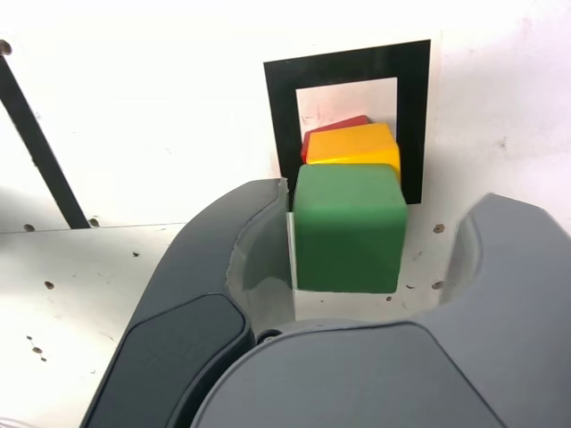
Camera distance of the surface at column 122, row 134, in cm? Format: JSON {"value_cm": 24.7}
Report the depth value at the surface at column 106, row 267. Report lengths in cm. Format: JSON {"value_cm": 31.6}
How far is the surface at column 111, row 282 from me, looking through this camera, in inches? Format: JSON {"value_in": 12.8}
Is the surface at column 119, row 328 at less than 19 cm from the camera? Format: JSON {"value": false}
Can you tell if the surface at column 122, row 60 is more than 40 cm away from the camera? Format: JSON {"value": false}
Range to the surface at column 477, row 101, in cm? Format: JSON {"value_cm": 20.8}
